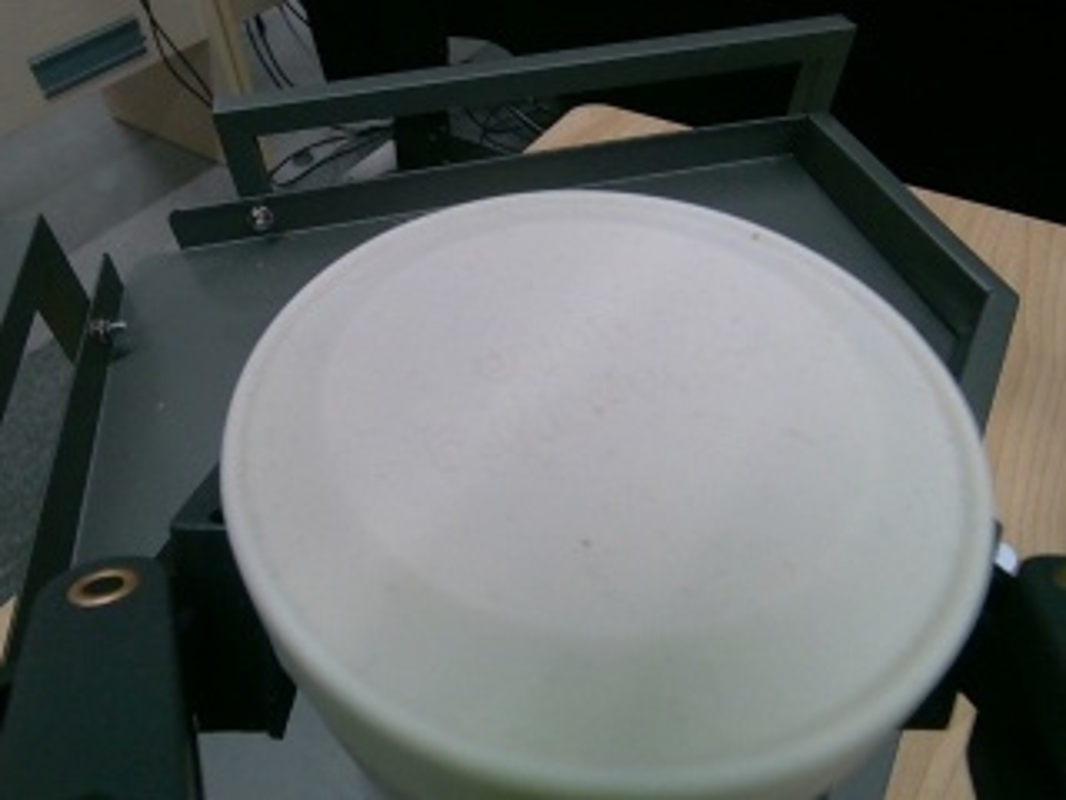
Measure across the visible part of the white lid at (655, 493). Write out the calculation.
Physical size: about 7.4 cm
Edge pixels: (224, 493), (987, 493)
Apparent size = 987 - 224 = 763 px
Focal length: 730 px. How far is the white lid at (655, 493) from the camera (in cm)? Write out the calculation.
Depth = focal length * physical size / apparent size = 730 * 7.4 / 763 = 7.1 cm
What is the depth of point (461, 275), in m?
0.089
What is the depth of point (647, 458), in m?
0.072
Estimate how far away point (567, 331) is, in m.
0.083
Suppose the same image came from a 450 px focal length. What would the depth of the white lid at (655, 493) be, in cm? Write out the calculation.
Depth = focal length * physical size / apparent size = 450 * 7.4 / 763 = 4.4 cm
